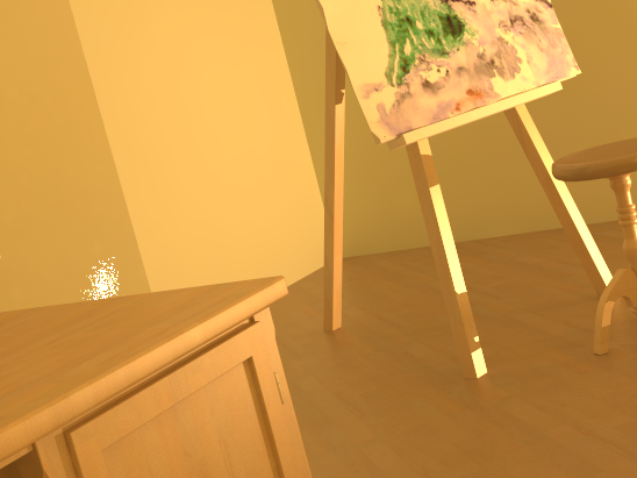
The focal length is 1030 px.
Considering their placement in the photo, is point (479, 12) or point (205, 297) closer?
point (205, 297)

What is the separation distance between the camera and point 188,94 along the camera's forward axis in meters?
4.66

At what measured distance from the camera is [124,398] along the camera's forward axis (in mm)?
1139

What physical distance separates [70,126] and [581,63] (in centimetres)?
311

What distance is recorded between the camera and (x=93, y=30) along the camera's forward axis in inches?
165

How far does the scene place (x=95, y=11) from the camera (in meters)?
4.21

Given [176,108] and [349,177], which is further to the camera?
[349,177]

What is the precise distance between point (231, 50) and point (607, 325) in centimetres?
260

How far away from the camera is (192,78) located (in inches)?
185

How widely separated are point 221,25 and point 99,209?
2.99 m

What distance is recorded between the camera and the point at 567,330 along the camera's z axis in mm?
3308

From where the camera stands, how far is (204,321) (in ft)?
4.08

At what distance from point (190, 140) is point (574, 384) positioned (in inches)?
92.4

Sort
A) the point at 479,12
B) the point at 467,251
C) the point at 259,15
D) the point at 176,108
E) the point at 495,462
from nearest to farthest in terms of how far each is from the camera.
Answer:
the point at 495,462
the point at 479,12
the point at 176,108
the point at 467,251
the point at 259,15

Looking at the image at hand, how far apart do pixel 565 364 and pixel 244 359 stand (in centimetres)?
186

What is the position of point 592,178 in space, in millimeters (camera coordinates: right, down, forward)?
(735, -162, 2882)

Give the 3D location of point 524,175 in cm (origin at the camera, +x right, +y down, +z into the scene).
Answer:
(95, -29, 491)

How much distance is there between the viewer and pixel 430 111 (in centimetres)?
311

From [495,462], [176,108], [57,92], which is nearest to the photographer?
[57,92]

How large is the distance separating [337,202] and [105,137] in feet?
5.78

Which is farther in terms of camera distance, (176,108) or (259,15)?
(259,15)

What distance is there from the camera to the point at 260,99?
5137mm

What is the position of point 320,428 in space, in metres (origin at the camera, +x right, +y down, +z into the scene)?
(0.00, 0.54, 2.95)
